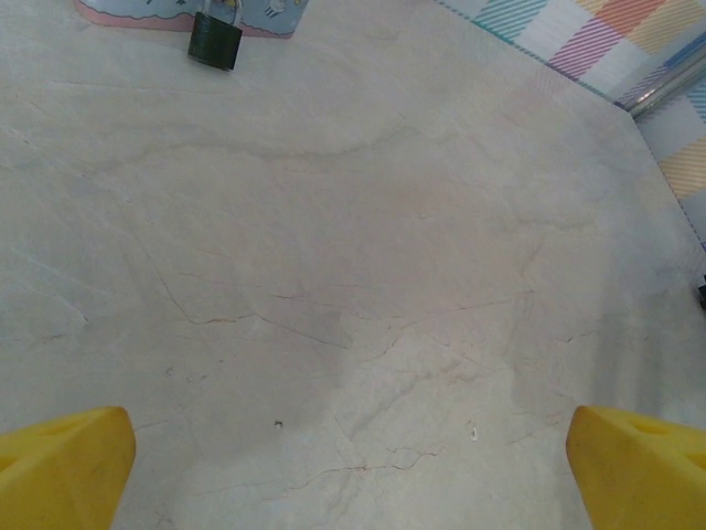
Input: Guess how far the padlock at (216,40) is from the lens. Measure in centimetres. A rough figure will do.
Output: 30 centimetres
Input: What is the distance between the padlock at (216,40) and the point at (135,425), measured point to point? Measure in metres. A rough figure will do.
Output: 0.25 metres
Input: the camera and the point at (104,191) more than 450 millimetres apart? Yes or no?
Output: no
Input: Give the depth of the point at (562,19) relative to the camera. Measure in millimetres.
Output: 666 millimetres
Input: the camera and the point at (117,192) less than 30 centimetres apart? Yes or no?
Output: yes
